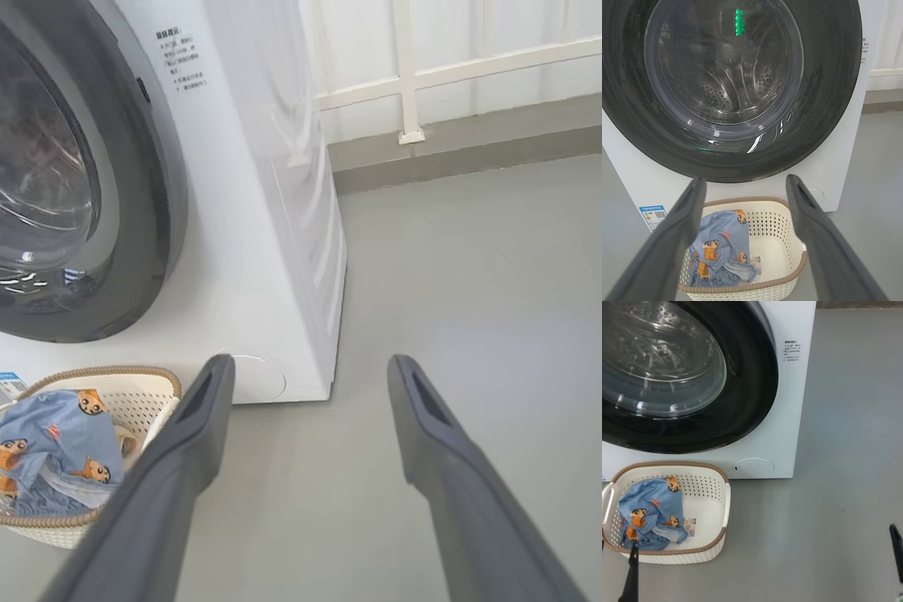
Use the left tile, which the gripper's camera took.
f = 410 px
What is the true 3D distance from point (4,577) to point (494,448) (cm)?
The distance is about 65.4 cm.
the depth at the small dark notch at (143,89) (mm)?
328 mm from the camera.
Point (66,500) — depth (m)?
The camera is 0.523 m from point (66,500).
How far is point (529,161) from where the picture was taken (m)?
Around 1.017 m.
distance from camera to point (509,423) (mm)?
Point (509,423) sits about 519 mm away.
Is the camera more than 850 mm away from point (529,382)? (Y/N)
N.
